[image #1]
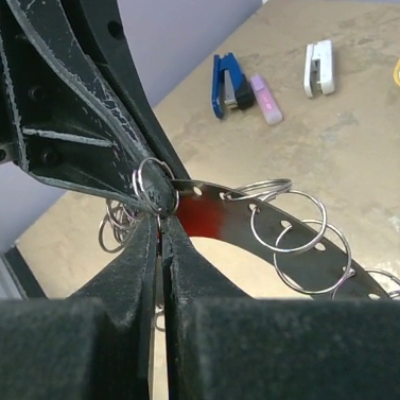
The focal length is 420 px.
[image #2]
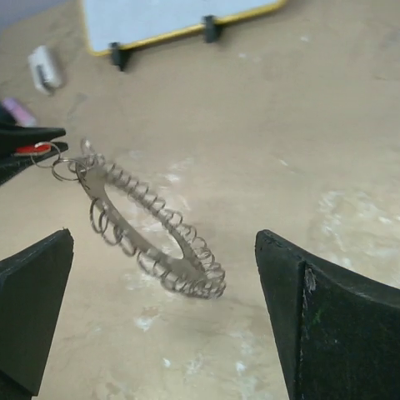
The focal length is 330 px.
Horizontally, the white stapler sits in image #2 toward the left.
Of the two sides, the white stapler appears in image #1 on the right.
